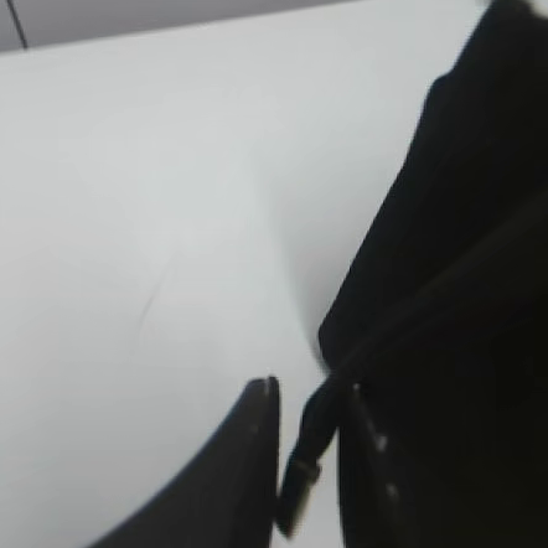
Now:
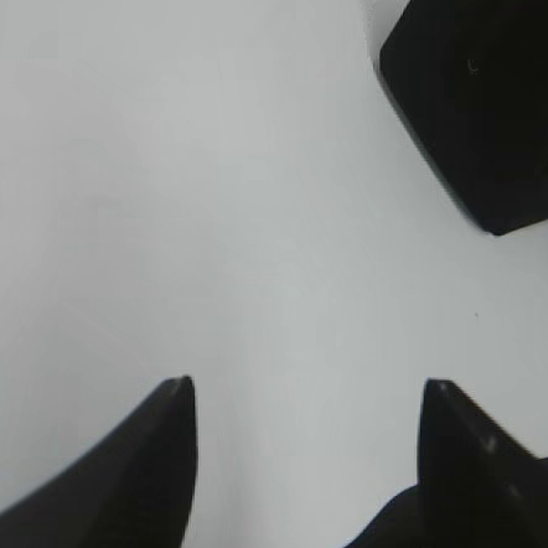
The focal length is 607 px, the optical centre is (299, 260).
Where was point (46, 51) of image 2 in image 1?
out of view
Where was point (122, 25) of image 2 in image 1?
out of view
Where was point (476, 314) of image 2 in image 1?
out of view
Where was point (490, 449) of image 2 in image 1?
on the gripper
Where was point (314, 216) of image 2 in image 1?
out of view
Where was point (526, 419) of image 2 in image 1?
out of view
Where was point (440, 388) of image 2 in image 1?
on the gripper
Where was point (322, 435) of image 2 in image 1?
out of view
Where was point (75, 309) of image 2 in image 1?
out of view
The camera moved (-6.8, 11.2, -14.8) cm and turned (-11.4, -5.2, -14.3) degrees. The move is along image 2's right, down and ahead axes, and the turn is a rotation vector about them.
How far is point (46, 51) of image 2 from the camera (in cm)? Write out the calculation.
Match in image 1: out of view, so can't triangulate
Depth by eye: about 42.1 cm
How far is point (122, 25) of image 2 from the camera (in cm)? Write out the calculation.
Match in image 1: out of view, so can't triangulate
Depth by eye: about 43.7 cm
